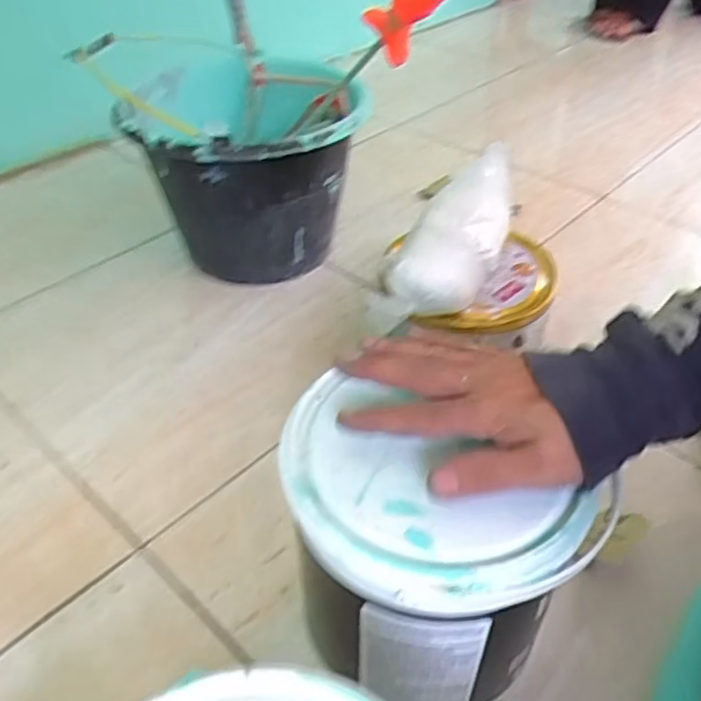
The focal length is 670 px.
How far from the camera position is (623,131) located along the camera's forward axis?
48.32 inches

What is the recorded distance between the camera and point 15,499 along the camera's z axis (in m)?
0.585

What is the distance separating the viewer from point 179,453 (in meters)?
0.624

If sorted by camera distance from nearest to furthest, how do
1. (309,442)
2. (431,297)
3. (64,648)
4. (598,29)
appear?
(309,442)
(64,648)
(431,297)
(598,29)

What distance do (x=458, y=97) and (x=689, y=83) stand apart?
53.1 cm

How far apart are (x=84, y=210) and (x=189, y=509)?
0.637m

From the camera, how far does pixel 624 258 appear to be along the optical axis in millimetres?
879

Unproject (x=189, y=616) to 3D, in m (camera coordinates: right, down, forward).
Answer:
(-0.121, 0.200, 0.502)

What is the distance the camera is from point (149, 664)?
479 millimetres

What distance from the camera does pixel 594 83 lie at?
139.0cm

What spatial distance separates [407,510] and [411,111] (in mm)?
1057

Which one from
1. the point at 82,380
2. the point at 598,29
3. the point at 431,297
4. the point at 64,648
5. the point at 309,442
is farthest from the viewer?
the point at 598,29

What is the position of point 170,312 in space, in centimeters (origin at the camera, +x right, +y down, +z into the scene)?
(-21.1, -4.5, 78.2)

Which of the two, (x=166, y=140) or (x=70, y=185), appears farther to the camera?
(x=70, y=185)

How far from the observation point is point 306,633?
491mm

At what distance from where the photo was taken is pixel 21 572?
0.541 meters

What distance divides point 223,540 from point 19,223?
2.289 ft

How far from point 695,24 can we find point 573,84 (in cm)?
66.8

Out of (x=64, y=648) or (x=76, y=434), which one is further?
(x=76, y=434)

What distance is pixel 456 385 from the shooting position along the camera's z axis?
0.375 meters

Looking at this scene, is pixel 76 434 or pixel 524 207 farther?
pixel 524 207

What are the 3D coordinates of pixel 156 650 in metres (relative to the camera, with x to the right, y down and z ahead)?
(-0.142, 0.219, 0.486)

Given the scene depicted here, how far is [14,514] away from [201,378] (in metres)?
0.220
